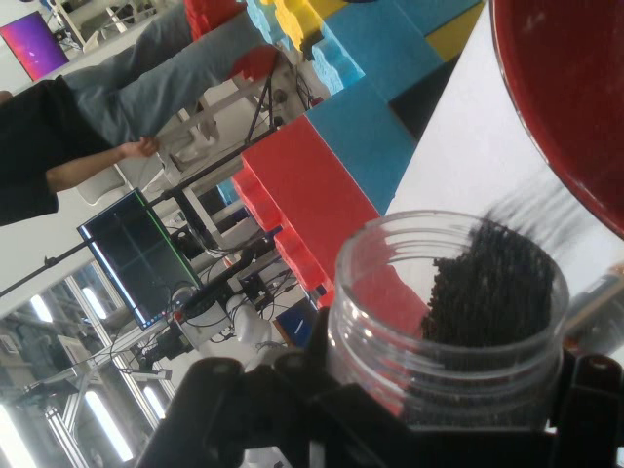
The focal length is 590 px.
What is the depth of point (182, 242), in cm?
243.4
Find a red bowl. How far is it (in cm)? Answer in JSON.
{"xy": [560, 48], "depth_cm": 23.8}
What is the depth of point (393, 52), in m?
1.10
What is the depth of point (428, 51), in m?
1.10
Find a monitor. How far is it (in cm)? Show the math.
Pixel: (133, 249)
Edge pixels: (110, 280), (170, 240)
Size in the image = √((170 - 110)² + (280 - 240)²) = 72 px
Physical size ≈ 27.2 cm
Depth = focal length × physical size / size in the image = 590 × 27.2 / 72 = 222.9 cm
